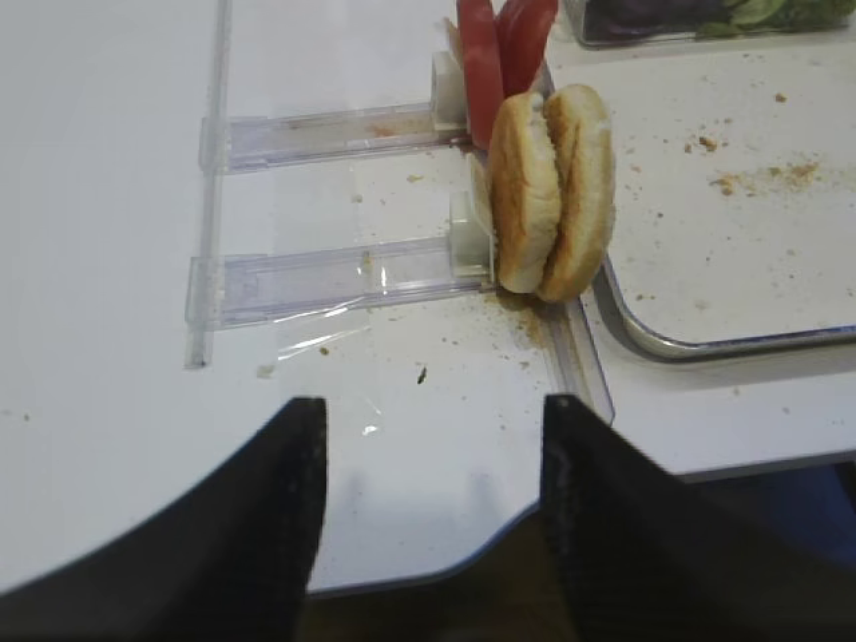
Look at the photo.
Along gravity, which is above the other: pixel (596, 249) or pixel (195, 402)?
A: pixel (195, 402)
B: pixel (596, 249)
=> B
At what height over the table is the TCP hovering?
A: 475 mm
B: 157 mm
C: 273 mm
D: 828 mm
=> B
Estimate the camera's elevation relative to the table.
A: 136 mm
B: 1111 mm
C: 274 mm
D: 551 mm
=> C
